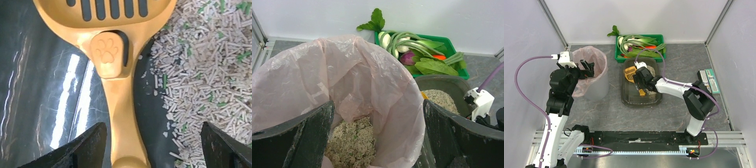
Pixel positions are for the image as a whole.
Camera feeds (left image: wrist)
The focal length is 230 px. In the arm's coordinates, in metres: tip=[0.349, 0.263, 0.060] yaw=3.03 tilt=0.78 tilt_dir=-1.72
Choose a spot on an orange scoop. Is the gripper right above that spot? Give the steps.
Orange scoop: pixel (119, 105)
Where the gripper would land: (151, 117)
Gap right in the image: about -0.024 m
Gap up in the image: about 0.012 m
Image right, in the arm's axes = (cos(yaw), sin(yaw)) = (cos(3.03), sin(3.03)) = (-0.994, 0.111)
Image up, in the arm's axes = (-sin(yaw), cos(yaw)) = (-0.111, -0.994)
Move = gap right * image right + gap up * image up = -0.024 * (-0.994, 0.111) + 0.012 * (-0.111, -0.994) = (0.023, -0.015) m
New position = tip + move = (0.349, 0.263) + (0.023, -0.015) = (0.372, 0.248) m
Length of the move = sqrt(0.023^2 + (-0.015)^2) = 0.027 m
Lined up (within 0.02 m)? 0.027 >= 0.02, so no
